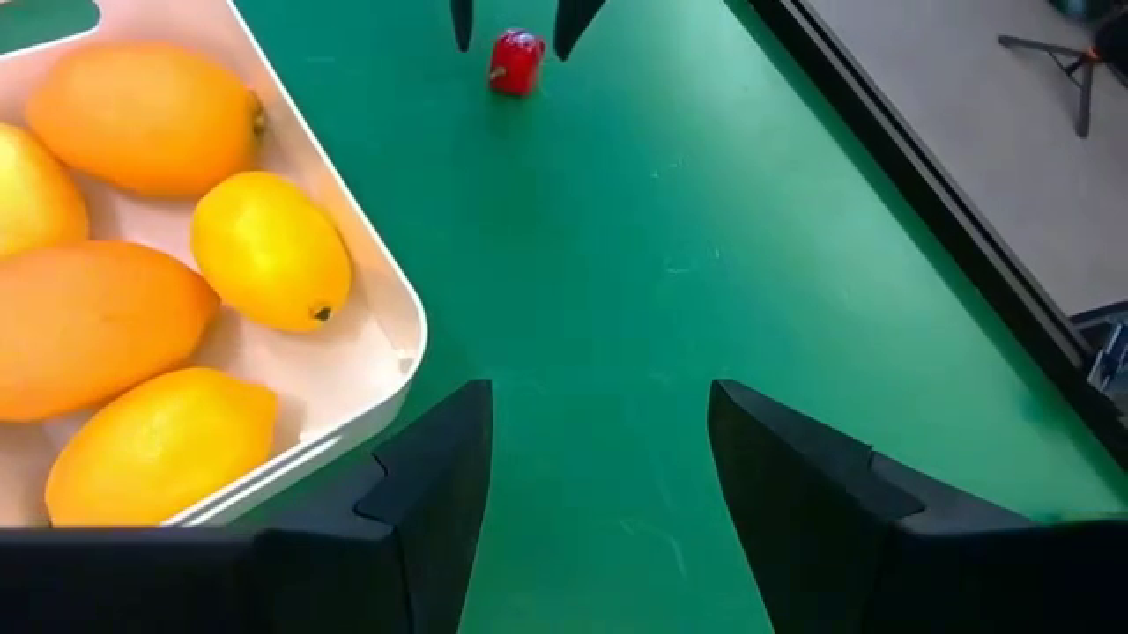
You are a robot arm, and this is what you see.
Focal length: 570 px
Q: Someone facing the camera is told to glance toward the yellow lemon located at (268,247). With 12 o'clock straight ahead, should they glance nearer 3 o'clock or 9 o'clock?
Options: 9 o'clock | 3 o'clock
A: 3 o'clock
Q: If this photo were flipped top to bottom, which half would the yellow lemon-like round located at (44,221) appear in, left or right?
Options: left | right
A: left
Q: In a per-half count of items, which half's total, left or right, does the yellow lemon-like round add to?
Options: right | left
A: left
